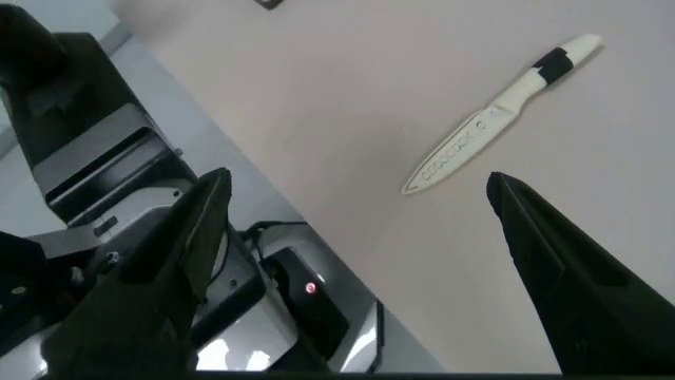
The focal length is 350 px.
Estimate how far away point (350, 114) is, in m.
0.35
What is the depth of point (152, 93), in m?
1.76
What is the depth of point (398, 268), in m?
0.29
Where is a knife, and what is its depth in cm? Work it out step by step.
Pixel: (496, 114)
Edge pixels: (404, 194), (589, 35)
Span in the image = √((589 - 404)² + (194 - 35)²) = 244 px
Physical span ≈ 21.6 cm
Distance from the camera = focal length × physical span / span in the image = 350 × 21.6 / 244 = 31.0 cm
